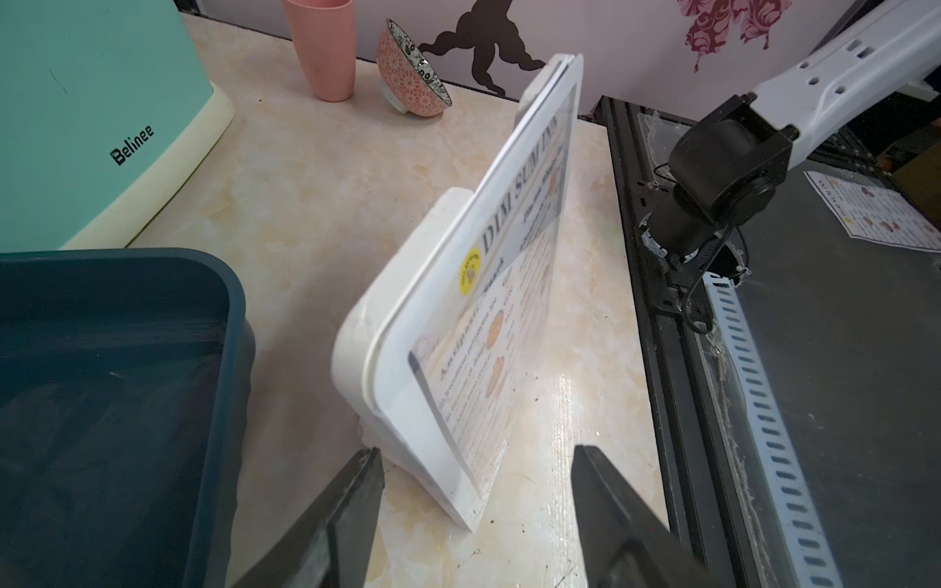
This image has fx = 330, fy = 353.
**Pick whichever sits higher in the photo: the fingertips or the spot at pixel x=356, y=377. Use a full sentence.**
In the photo, the spot at pixel x=356, y=377 appears higher than the fingertips.

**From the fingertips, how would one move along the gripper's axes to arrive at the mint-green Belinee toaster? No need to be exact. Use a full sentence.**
The hand-frame displacement from the fingertips to the mint-green Belinee toaster is 28 cm to the left, 8 cm up and 23 cm forward.

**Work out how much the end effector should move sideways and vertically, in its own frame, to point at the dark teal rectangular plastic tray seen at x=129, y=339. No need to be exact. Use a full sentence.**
The sideways and vertical offset from the gripper's axis to the dark teal rectangular plastic tray seen at x=129, y=339 is 26 cm to the left and 6 cm down.

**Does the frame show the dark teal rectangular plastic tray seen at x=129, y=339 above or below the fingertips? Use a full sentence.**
In the frame, the dark teal rectangular plastic tray seen at x=129, y=339 is above the fingertips.

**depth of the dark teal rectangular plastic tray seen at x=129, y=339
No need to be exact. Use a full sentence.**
The camera sees the dark teal rectangular plastic tray at a depth of 25 cm.

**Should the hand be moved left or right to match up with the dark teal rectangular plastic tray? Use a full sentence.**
In this image, the dark teal rectangular plastic tray sits on the gripper's left.

